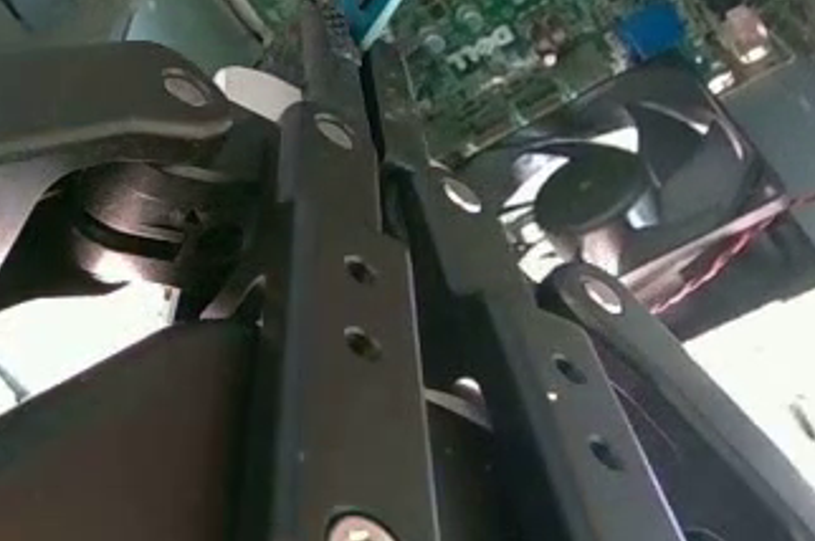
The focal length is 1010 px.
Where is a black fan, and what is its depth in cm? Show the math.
Pixel: (659, 178)
Endpoints: (545, 234), (733, 120)
Span in the image = √((733 - 545)² + (234 - 120)²) = 220 px
True span ≈ 6.4 cm
Depth = focal length × true span / span in the image = 1010 × 6.4 / 220 = 29.4 cm
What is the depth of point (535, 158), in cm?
34.0
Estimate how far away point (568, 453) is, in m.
0.083
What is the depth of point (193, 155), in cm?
11.9
